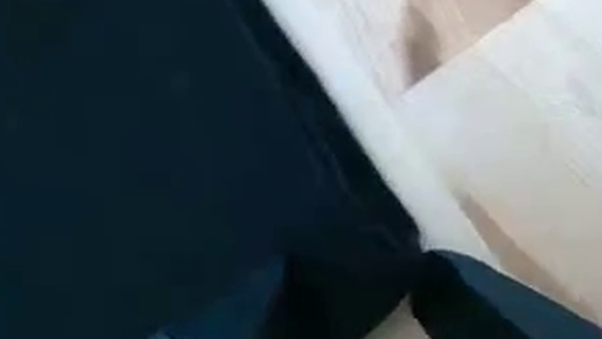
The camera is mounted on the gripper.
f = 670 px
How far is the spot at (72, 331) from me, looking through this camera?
127 mm
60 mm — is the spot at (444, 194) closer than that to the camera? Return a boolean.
False
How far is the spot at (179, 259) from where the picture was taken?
122 mm
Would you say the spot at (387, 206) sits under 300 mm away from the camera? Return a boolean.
True
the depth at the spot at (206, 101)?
126 mm
